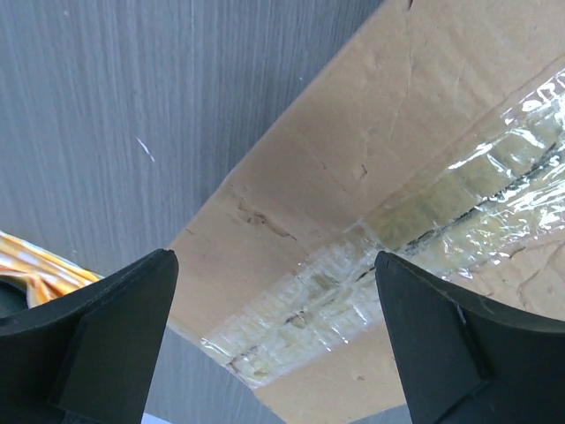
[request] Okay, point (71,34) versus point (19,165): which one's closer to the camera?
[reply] Going with point (71,34).
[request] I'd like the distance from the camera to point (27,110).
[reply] 0.31 meters, roughly.
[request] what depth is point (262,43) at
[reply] That's 0.23 meters.
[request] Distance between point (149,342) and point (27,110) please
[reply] Straight line: 0.30 meters.
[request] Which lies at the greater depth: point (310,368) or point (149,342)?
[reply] My answer is point (310,368).
